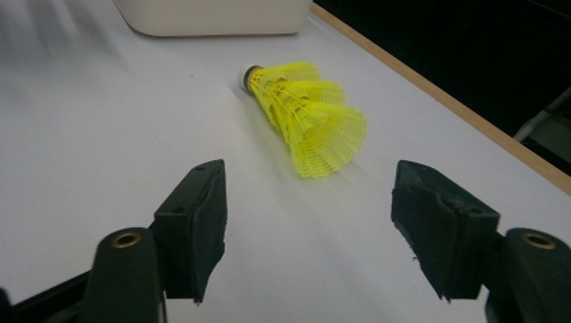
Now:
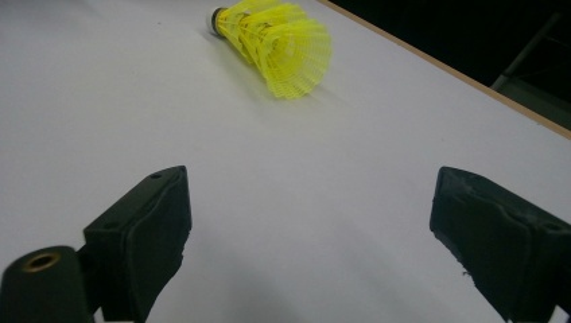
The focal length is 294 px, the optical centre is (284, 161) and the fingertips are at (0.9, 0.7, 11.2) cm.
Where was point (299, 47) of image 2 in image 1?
[332, 121]
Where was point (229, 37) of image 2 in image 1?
[260, 99]
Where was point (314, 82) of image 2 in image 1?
[344, 160]
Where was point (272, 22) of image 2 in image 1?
[308, 95]
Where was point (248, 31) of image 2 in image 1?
[280, 104]
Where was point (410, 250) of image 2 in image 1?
out of view
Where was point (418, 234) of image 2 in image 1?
out of view
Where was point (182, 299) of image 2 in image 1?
out of view
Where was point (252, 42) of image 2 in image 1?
[283, 117]
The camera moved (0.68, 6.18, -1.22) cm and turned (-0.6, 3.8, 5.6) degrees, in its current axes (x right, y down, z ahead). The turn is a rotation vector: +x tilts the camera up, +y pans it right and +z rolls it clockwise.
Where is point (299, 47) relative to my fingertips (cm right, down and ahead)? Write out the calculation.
Match in image 1: (332, 121)
Lens distortion: small
Without the rotation = (332, 121) rotated by (0.6, -3.8, -5.6) degrees = (308, 115)
Shift in y = 115 − 47 = 68 px
Pixels from centre = 115 − 161 = -46 px
Depth = (focal length × move down − pixels from centre × move ahead) / shift = (294 × 6.18 − (-46) × (-1.22)) / 68 = (1816.92 − 56.12) / 68 = 1760.8 / 68 = 25.9 cm
Right of the camera = (x − centre x) × depth / focal length = (299 − 284) × 25.9 / 294 = 1.3 cm
Down from the camera = (y − centre y) × depth / focal length = (47 − 161) × 25.9 / 294 = -10.0 cm
From the fingertips = (right, down, depth) − fingertips = (1.3, -10.0, 25.9) − (0.9, 0.7, 11.2) = (0.4, -10.7, 14.7) cm
Would the fingertips close on that exact spot? no
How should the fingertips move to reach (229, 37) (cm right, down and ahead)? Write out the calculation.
Match in image 1: (260, 99)
Lens distortion: small
Without the rotation = (260, 99) rotated by (0.6, -3.8, -5.6) degrees = (234, 99)
Shift in y = 99 − 37 = 62 px
Pixels from centre = 99 − 161 = -62 px
Depth = (focal length × move down − pixels from centre × move ahead) / shift = (294 × 6.18 − (-62) × (-1.22)) / 62 = (1816.92 − 75.64) / 62 = 1741.28 / 62 = 28.1 cm
Right of the camera ≈ -5.3 cm
Down from the camera ≈ -12.0 cm
From the fingertips = (right, down, depth) − fingertips = (-5.3, -12.0, 28.1) − (0.9, 0.7, 11.2) = (-6.2, -12.7, 16.9) cm
Would the fingertips close on that exact spot? no
